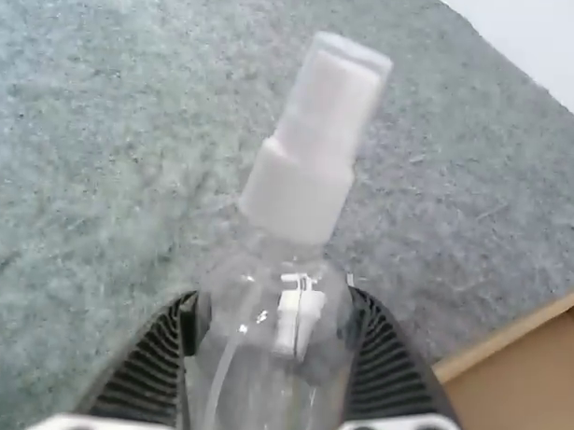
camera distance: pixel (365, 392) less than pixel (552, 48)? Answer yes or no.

Yes

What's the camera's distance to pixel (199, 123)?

28.6 cm

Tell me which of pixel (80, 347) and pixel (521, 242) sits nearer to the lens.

Pixel (80, 347)

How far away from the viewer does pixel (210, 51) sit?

32.7 cm

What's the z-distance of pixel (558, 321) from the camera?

25.9 cm

